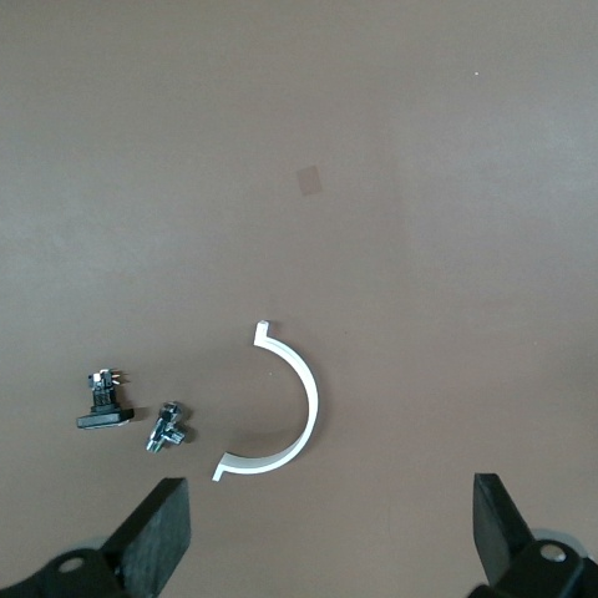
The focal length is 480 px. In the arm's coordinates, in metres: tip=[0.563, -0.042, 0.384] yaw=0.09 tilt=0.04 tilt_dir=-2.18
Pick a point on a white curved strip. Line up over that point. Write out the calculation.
White curved strip: at (231, 464)
Going straight down, the gripper lands at: (364, 319)
Error right in the picture ≈ -0.156 m
Error up in the picture ≈ -0.162 m
Picture right, in the arm's axes = (cos(yaw), sin(yaw)) = (cos(0.09), sin(0.09)) = (0.996, 0.090)
Picture up, in the arm's axes = (-sin(yaw), cos(yaw)) = (-0.090, 0.996)
Move = error right · picture right + error up · picture up = -0.156 · (0.996, 0.090) + (-0.162) · (-0.090, 0.996) = (-0.141, -0.175) m
New position = tip + move = (0.563, -0.042) + (-0.141, -0.175) = (0.422, -0.217) m
Length of the move = √((-0.141)² + (-0.175)²) = 0.225 m
Already lined up (within 0.02 m)? 0.225 ≥ 0.02, so no
